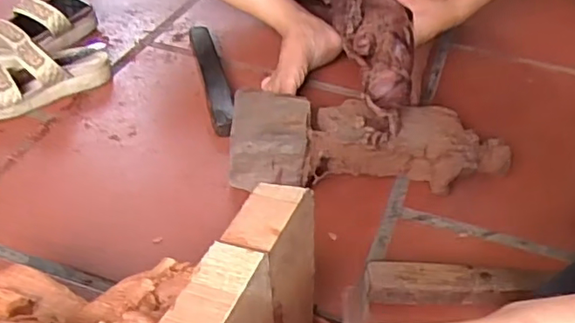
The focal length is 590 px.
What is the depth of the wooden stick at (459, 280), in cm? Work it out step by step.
Edges: (365, 273), (548, 279)
Physical size ~ 21.4 cm
Apparent size = sqrt((548 - 365)**2 + (279 - 273)**2) = 183 px
Depth = focal length * physical size / apparent size = 590 * 21.4 / 183 = 69.0 cm
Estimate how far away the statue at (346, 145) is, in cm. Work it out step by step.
Edges: (229, 144), (508, 147)
Physical size ~ 38.1 cm
Apparent size = sqrt((508 - 229)**2 + (147 - 144)**2) = 279 px
Depth = focal length * physical size / apparent size = 590 * 38.1 / 279 = 80.6 cm
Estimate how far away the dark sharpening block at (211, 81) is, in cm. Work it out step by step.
Edges: (199, 25), (229, 136)
Physical size ~ 18.5 cm
Apparent size = sqrt((229 - 199)**2 + (136 - 25)**2) = 115 px
Depth = focal length * physical size / apparent size = 590 * 18.5 / 115 = 94.9 cm
